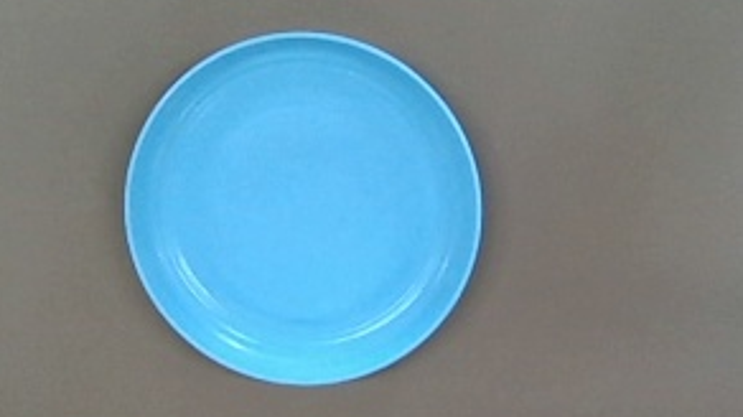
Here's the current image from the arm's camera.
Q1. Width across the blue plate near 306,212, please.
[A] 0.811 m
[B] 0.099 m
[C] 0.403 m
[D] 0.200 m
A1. D

